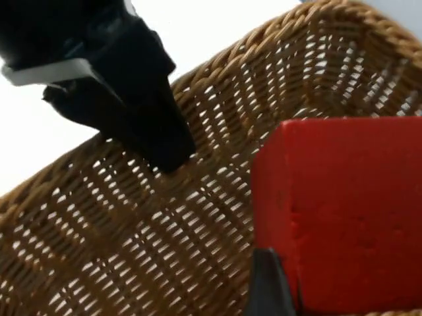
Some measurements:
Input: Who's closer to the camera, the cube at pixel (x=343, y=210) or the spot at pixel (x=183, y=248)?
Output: the cube at pixel (x=343, y=210)
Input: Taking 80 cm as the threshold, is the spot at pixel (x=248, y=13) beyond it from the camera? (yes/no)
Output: no
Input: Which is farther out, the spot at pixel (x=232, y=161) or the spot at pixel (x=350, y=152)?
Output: the spot at pixel (x=232, y=161)
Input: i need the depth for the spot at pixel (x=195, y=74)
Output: 24.6 cm
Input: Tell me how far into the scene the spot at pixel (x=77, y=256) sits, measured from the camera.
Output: 26.6 cm
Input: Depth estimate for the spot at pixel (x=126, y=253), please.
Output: 27.8 cm
